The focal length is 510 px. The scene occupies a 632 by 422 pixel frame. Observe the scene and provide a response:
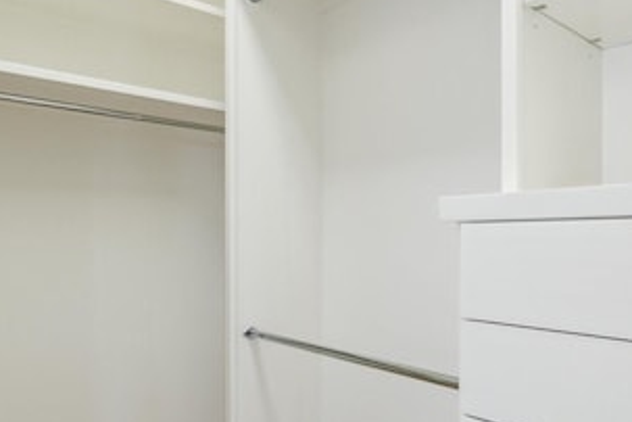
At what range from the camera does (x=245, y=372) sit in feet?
4.72

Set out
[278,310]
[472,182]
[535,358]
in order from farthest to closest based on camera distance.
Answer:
[278,310] → [472,182] → [535,358]

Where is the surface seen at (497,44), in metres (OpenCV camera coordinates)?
(0.45, -0.39, 1.27)

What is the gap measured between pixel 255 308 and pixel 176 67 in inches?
38.6

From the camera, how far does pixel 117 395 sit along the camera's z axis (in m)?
1.80

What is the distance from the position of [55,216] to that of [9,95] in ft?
1.35

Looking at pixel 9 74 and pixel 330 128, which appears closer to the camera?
pixel 9 74

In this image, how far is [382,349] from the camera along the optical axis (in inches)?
57.7

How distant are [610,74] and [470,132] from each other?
37 centimetres

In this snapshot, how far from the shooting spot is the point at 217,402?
2023 millimetres

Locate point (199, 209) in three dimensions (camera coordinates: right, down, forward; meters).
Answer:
(-0.45, 0.01, 2.01)

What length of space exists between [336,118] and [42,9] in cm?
98

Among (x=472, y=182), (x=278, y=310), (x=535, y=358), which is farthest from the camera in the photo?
(x=278, y=310)

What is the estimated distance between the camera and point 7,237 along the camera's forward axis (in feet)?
5.39

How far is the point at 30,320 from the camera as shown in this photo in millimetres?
1664

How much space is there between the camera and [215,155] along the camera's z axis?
6.73ft

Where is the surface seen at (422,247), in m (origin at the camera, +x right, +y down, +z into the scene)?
(0.30, 0.11, 1.40)

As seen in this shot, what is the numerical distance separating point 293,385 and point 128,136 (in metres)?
1.05

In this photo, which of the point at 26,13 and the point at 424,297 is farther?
the point at 26,13

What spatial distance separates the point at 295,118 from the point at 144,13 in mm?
590

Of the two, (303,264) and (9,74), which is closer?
(9,74)

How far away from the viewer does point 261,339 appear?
4.81ft

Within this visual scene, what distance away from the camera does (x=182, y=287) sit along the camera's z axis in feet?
6.46
